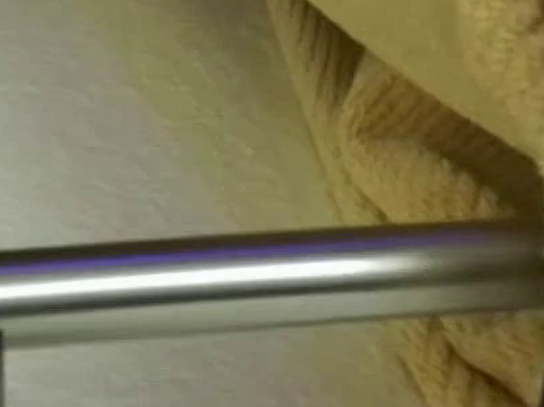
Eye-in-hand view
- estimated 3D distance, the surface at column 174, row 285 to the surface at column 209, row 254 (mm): 9
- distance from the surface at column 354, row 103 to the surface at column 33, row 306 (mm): 187
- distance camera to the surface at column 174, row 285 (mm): 182
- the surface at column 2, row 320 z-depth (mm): 173
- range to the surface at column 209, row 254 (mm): 187
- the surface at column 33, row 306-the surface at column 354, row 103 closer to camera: surface at column 33, row 306
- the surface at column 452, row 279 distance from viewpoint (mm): 200
